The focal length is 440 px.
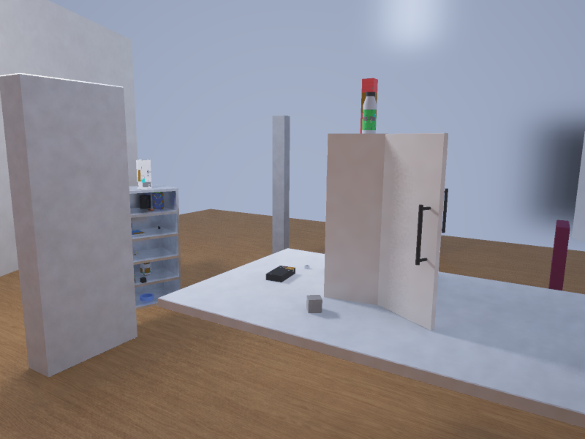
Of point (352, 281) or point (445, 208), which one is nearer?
point (352, 281)

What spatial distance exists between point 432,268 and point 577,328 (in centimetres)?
42.6

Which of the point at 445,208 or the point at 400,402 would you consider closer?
the point at 445,208

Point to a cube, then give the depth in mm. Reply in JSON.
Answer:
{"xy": [314, 304], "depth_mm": 1213}

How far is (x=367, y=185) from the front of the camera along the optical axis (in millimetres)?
1238

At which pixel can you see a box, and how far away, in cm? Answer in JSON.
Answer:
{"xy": [280, 274], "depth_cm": 149.6}

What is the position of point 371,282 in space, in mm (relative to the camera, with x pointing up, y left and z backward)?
(-184, -231, -1279)

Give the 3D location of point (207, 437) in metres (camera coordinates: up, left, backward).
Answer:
(-0.872, 0.341, -1.745)

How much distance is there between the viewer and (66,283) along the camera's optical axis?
219.9cm

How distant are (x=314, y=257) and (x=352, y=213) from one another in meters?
0.567

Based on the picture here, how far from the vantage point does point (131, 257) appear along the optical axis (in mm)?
2526

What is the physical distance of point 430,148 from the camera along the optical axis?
1.061 meters

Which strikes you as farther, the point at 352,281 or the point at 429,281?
the point at 352,281

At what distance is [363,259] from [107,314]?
1.735 m

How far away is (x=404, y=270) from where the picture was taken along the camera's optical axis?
1.170 metres

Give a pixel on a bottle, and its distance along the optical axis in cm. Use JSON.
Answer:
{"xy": [369, 114], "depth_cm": 137.2}

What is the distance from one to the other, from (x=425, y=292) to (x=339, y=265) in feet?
0.933

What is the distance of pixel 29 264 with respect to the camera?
2.101 m

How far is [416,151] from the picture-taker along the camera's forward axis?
110.0cm

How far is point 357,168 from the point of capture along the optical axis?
124.1cm
